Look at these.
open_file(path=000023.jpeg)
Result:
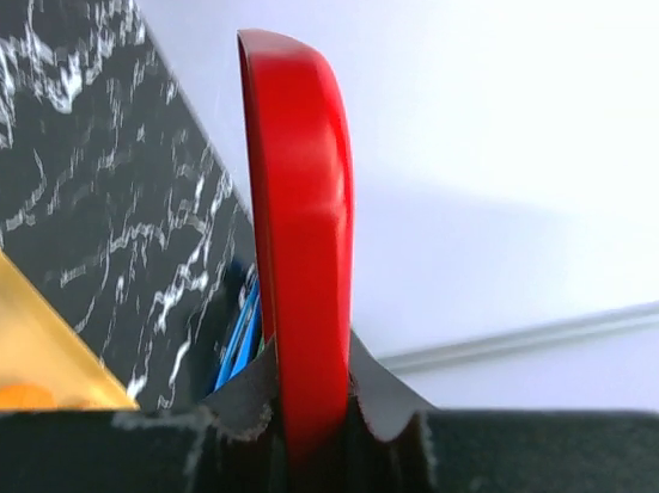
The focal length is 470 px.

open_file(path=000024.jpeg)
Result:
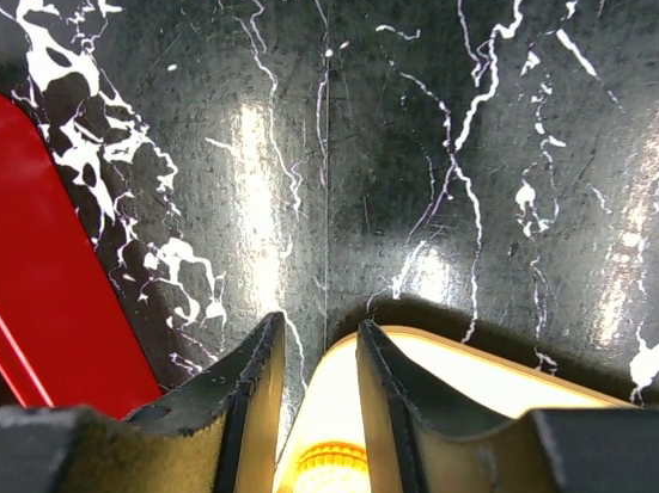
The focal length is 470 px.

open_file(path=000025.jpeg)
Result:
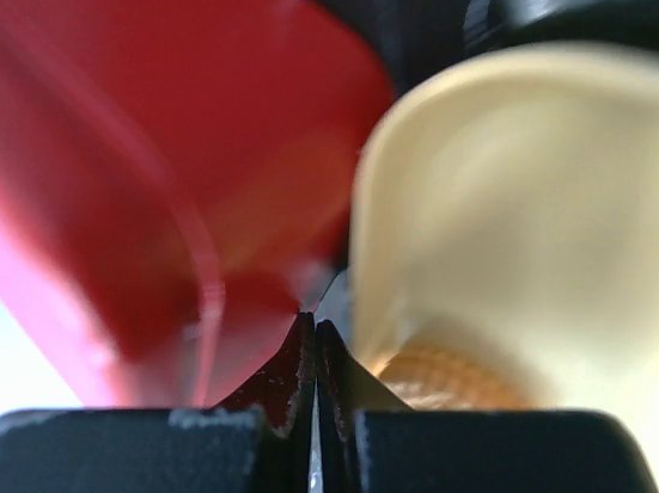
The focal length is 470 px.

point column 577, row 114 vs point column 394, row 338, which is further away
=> point column 394, row 338
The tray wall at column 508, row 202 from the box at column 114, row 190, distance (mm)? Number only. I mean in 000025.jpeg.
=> 72
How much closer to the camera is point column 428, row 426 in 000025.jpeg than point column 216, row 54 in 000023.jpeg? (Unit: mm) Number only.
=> 506
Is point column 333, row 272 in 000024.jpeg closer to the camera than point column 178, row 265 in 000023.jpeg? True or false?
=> True.
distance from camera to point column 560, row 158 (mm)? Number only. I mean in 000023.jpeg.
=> 593
